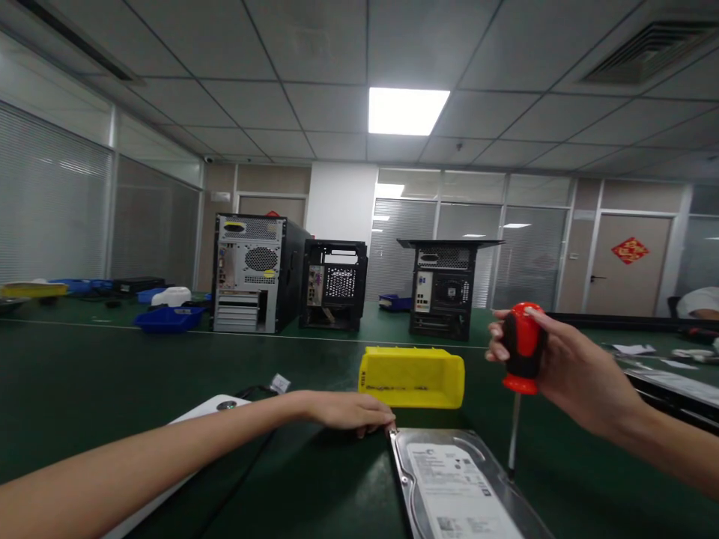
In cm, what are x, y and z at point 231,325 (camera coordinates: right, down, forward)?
(-35.9, 21.0, 65.9)

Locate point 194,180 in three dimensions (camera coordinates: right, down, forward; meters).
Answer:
(-2.492, -1.804, 3.529)

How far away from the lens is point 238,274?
64.3 centimetres

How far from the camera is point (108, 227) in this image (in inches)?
98.93

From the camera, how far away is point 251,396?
343 millimetres

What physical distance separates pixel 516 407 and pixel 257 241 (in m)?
0.650

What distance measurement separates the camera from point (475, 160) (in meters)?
2.780

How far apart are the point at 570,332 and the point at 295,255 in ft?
2.171

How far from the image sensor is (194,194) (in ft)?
11.909

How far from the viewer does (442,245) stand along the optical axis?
0.697m

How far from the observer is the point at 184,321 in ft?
2.054

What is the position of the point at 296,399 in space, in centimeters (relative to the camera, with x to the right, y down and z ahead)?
(-6.2, 17.0, 23.1)

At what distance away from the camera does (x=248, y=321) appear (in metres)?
0.657

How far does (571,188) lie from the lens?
3.516 metres
